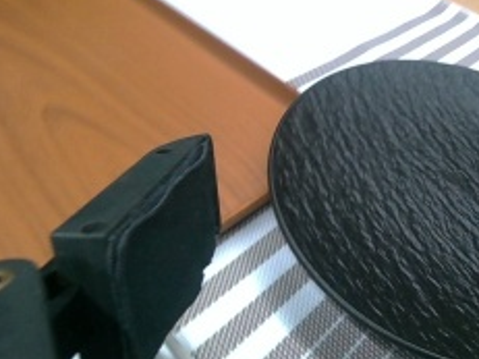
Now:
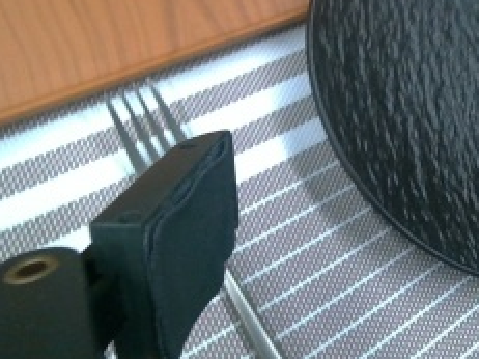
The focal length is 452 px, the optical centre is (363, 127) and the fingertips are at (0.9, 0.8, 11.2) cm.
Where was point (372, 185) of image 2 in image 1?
[378, 319]
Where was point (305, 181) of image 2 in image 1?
[314, 349]
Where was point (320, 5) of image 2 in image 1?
[277, 178]
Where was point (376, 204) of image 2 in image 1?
[389, 336]
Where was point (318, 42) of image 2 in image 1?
[285, 208]
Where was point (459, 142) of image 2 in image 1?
[448, 256]
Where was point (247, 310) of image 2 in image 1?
out of view
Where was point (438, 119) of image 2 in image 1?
[420, 242]
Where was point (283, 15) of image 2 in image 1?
[247, 201]
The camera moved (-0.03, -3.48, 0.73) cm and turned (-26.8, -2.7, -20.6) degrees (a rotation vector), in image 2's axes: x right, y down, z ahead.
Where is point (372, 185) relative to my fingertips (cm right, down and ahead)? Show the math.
Match in image 1: (378, 319)
Lens distortion: small
Without the rotation = (378, 319) rotated by (26.8, 2.7, 20.6) degrees = (370, 99)
Disparity in y = 99 - 185 = -86 px
Pixels from centre = 99 - 127 = -28 px
Depth = (focal length * move down - pixels from centre * move ahead) / disparity = (452 * (-3.48) - (-28) * 0.73) / (-86) = (-1572.96 - (-20.44)) / (-86) = -1552.52 / (-86) = 18.1 cm
Right of the camera = (x - centre x) * depth / focal length = (372 - 363) * 18.1 / 452 = 0.4 cm
Down from the camera = (y - centre y) * depth / focal length = (185 - 127) * 18.1 / 452 = 2.3 cm
From the fingertips = (right, down, depth) - fingertips = (0.4, 2.3, 18.1) - (0.9, 0.8, 11.2) = (-0.5, 1.5, 6.9) cm
Between the fingers? no
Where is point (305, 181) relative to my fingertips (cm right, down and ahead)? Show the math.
Match in image 1: (314, 349)
Lens distortion: small
Without the rotation = (314, 349) rotated by (26.8, 2.7, 20.6) degrees = (307, 102)
Disparity in y = 102 - 181 = -79 px
Pixels from centre = 102 - 127 = -25 px
Depth = (focal length * move down - pixels from centre * move ahead) / disparity = (452 * (-3.48) - (-25) * 0.73) / (-79) = (-1572.96 - (-18.25)) / (-79) = -1554.71 / (-79) = 19.7 cm
Right of the camera = (x - centre x) * depth / focal length = (305 - 363) * 19.7 / 452 = -2.5 cm
Down from the camera = (y - centre y) * depth / focal length = (181 - 127) * 19.7 / 452 = 2.4 cm
From the fingertips = (right, down, depth) - fingertips = (-2.5, 2.4, 19.7) - (0.9, 0.8, 11.2) = (-3.4, 1.6, 8.5) cm
Between the fingers? no
